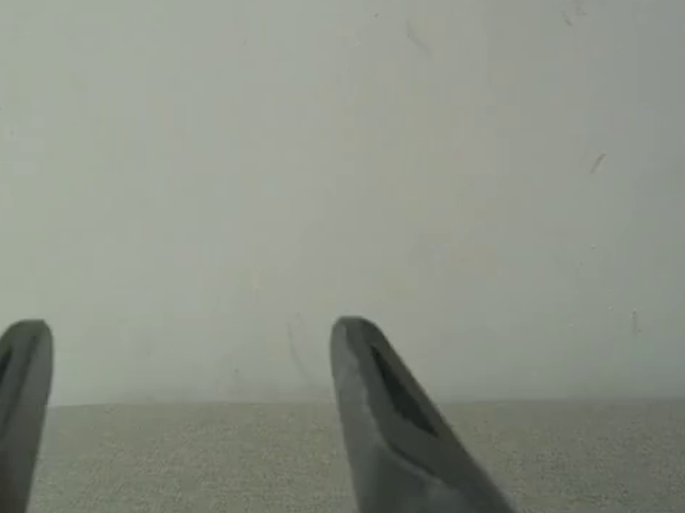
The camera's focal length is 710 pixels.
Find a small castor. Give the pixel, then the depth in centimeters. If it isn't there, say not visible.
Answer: not visible
What's the length of the vector from the spot at pixel <157, 337> to the spot at pixel <675, 177>? Tell me briefly.
Answer: Approximately 41.4 cm.
Estimate how far from the lens the spot at pixel <163, 140> is. Tell me briefly.
Answer: Its depth is about 53.2 cm.
Using depth, how far is the wall located at <221, 25> from the spot at pixel <665, 460>? Tell me briefly. If it isn't there, say not visible.
Answer: Straight line: 37.9 cm.
